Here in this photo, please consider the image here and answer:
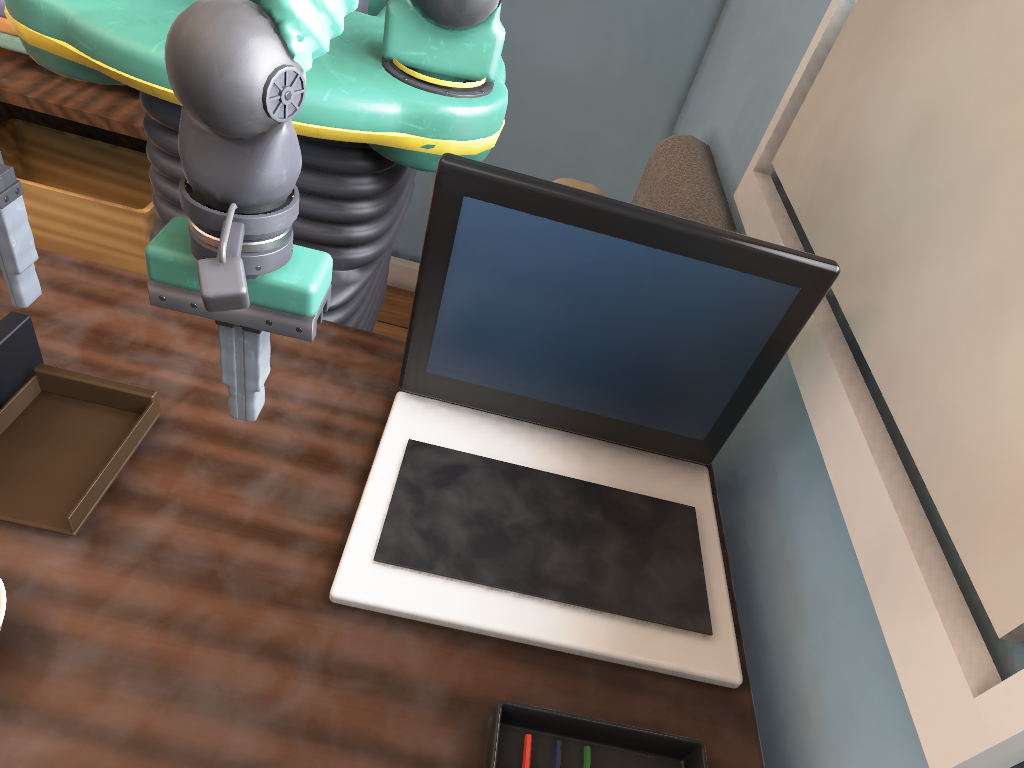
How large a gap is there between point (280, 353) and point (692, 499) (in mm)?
531

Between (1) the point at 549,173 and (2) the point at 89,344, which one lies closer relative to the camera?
(2) the point at 89,344

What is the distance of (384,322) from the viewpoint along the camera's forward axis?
2.127 meters

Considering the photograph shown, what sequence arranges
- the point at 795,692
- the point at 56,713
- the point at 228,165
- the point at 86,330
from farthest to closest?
the point at 86,330 > the point at 795,692 > the point at 56,713 > the point at 228,165

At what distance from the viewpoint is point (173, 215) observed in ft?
2.940

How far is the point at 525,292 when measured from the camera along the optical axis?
0.695 m

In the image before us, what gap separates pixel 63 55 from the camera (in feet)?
2.362

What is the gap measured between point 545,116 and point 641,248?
4.680 feet

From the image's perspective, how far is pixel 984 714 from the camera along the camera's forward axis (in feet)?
1.450

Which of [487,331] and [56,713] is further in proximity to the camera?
[487,331]

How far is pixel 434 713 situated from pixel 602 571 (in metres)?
0.215

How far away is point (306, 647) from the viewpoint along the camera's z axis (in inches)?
23.01

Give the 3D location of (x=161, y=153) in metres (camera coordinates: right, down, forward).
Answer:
(-0.444, -0.292, 0.856)

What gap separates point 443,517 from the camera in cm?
68.8

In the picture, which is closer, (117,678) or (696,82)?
(117,678)

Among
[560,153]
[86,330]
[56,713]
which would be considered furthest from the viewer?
[560,153]

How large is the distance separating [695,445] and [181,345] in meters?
0.628

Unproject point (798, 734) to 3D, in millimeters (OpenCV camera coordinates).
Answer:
(299, 366, 706)

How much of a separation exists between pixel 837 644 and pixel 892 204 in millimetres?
455

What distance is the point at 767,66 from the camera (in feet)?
4.233

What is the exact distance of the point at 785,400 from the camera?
2.971ft

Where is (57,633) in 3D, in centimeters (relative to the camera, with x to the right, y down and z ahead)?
(-36.6, 20.1, 54.5)

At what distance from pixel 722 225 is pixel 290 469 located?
0.875 m
